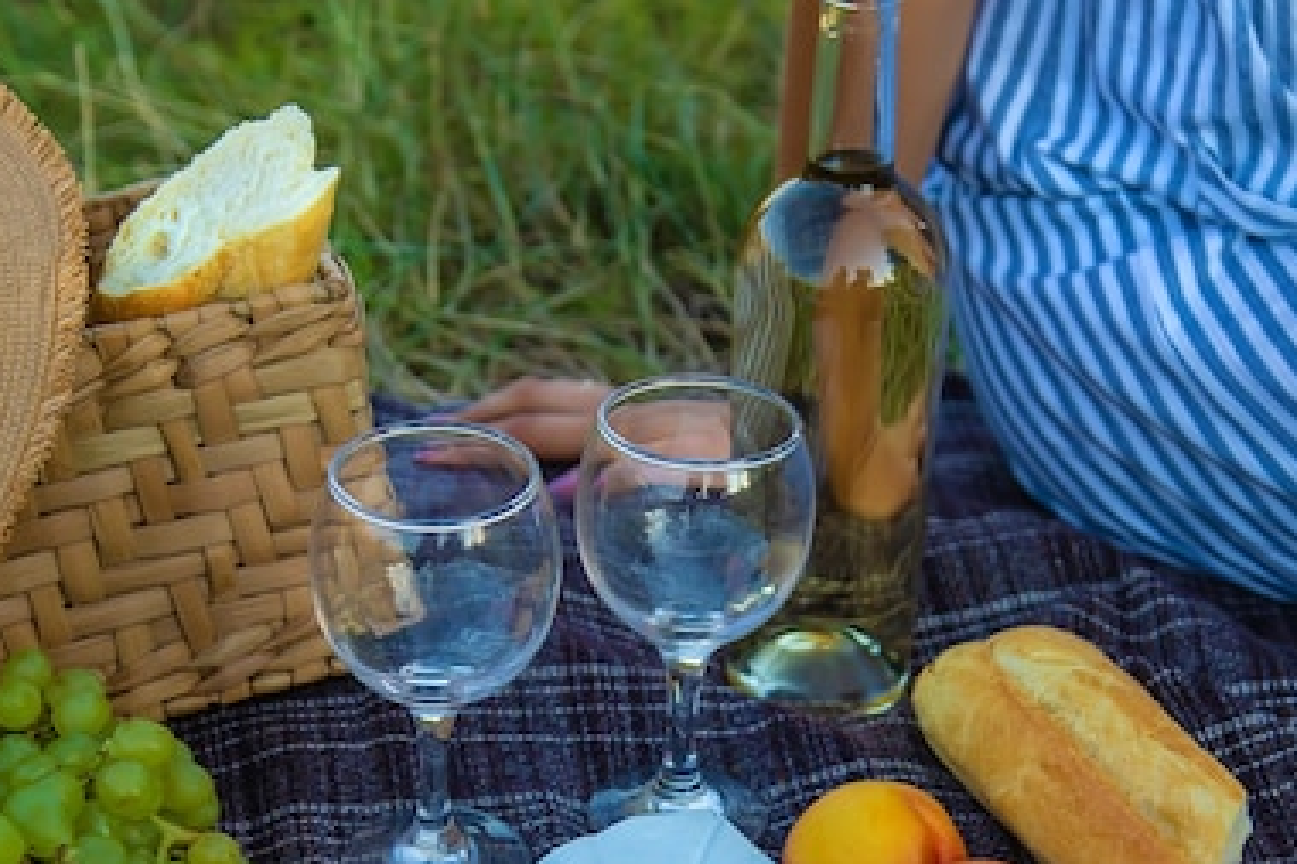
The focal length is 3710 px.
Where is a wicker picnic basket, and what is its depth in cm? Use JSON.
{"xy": [179, 503], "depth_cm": 142.4}
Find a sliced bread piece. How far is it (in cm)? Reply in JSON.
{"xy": [223, 223], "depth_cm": 141.3}
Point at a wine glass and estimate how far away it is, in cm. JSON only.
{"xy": [435, 626], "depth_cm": 131.4}
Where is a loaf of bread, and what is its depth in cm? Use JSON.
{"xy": [1093, 787], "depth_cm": 137.5}
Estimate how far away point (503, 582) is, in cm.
130.0
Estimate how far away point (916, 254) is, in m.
1.442
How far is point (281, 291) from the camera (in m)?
1.408
